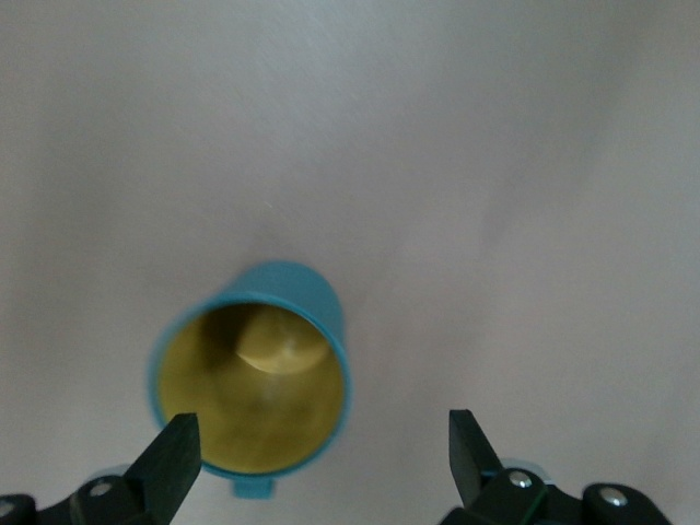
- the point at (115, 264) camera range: 0.252 meters
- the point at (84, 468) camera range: 0.273 meters
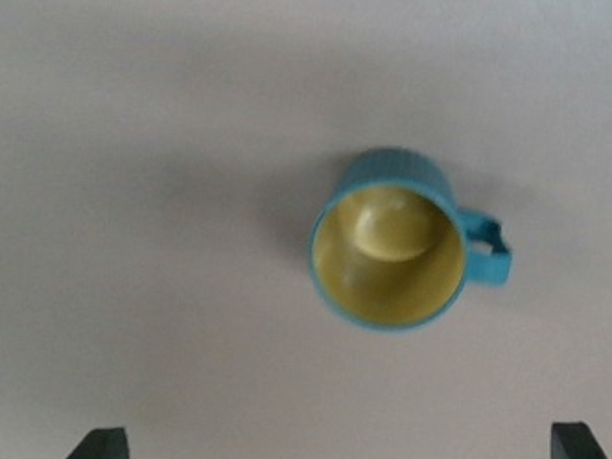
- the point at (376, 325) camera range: 0.371 meters
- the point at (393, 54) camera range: 0.416 meters
